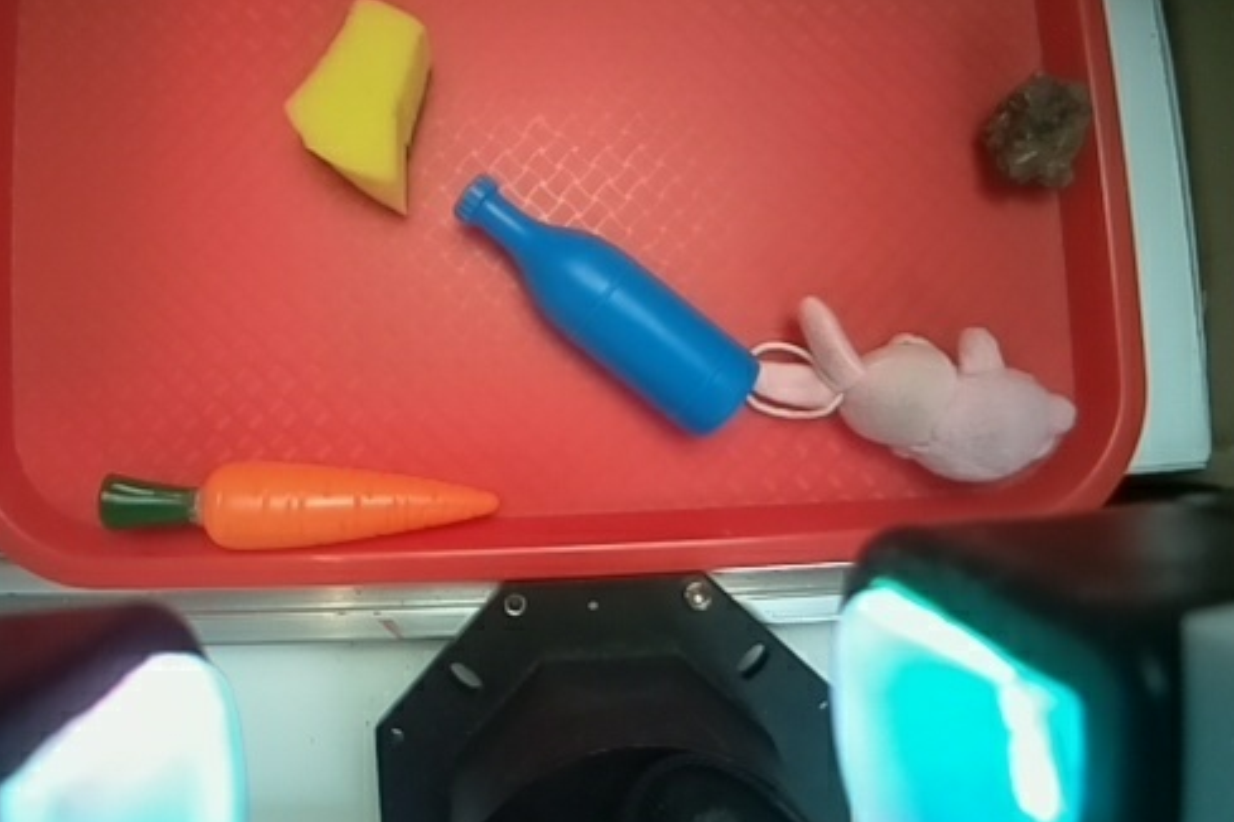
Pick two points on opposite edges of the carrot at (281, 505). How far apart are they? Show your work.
True size ≈ 12.2 cm
Endpoints: (99, 505), (495, 505)
Size in the image = 495 - 99 = 396 px
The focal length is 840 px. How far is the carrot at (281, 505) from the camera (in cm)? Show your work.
Depth = focal length × true size / size in the image = 840 × 12.2 / 396 = 25.9 cm
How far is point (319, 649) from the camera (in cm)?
27.4
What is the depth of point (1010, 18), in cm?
29.6
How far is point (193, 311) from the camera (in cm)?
27.9
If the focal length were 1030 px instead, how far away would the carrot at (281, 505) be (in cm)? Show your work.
Depth = focal length × true size / size in the image = 1030 × 12.2 / 396 = 31.7 cm
